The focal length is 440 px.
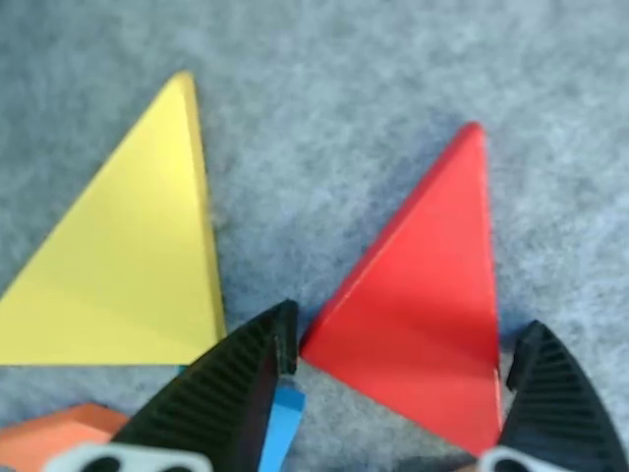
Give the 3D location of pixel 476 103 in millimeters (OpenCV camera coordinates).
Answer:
(32, -28, 94)

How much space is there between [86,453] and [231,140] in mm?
65

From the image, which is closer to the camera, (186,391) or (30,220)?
(186,391)

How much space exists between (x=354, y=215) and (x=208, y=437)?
0.055 meters

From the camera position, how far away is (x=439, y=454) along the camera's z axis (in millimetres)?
132

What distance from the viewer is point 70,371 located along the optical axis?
0.410 feet

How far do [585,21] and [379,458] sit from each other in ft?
0.405

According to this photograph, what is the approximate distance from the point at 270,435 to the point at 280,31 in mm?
100

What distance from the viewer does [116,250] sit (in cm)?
10.0

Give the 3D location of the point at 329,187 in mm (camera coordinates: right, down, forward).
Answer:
(1, -11, 102)

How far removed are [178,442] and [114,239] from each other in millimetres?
46

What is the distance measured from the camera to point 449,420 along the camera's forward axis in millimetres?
117

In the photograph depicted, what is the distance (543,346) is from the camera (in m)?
0.101

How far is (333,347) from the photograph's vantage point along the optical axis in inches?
4.34

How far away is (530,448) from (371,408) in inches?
2.20

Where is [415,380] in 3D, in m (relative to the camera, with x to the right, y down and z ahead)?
(0.023, 0.036, 0.112)

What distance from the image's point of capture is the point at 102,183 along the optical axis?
3.71 inches

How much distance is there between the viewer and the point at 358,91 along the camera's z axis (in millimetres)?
94

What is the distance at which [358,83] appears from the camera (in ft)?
0.306
